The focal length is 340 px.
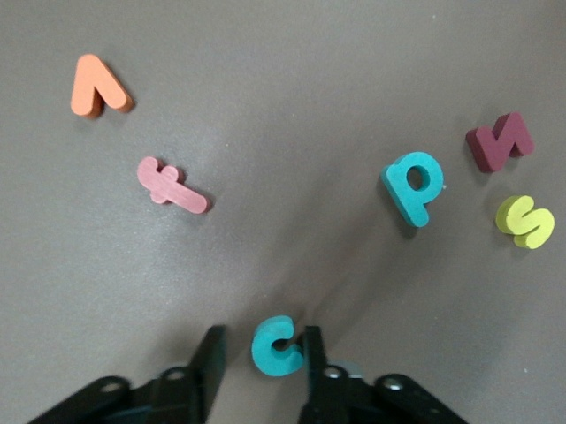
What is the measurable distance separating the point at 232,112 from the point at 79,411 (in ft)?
0.399

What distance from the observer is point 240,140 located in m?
0.154

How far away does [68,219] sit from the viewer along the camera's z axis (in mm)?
148

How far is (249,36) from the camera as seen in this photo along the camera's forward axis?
153 millimetres

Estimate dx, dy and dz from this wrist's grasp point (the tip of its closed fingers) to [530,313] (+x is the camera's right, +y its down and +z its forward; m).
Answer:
(0.130, -0.014, 0.002)

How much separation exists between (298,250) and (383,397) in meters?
0.071

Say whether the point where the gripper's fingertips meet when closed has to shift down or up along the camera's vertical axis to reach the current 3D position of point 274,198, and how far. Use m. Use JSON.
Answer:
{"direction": "up", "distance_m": 0.070}

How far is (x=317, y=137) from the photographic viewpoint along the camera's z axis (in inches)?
6.17

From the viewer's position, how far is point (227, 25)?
153 millimetres

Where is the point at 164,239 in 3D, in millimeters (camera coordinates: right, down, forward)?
(-54, 11, 152)

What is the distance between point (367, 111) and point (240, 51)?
0.064 meters

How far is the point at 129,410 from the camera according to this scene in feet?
0.343

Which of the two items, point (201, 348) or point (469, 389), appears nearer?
point (201, 348)

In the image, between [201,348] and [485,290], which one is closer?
[201,348]

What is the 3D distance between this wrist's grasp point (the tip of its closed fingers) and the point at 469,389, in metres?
0.102

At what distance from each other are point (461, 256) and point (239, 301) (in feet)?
0.352

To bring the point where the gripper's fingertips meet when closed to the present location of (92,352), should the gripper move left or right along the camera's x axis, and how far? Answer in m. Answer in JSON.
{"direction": "left", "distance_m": 0.075}

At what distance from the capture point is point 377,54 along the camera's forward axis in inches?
6.23

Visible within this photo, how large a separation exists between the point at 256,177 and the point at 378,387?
9.6 centimetres

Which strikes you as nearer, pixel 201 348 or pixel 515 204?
pixel 201 348

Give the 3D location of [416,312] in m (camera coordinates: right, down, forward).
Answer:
(0.062, 0.046, 0.162)

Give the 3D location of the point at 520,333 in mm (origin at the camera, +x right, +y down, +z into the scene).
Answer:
(115, 58, 166)

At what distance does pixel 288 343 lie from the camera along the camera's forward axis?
0.156 meters

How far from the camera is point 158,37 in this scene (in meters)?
0.150

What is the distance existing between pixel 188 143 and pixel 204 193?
2.3 cm
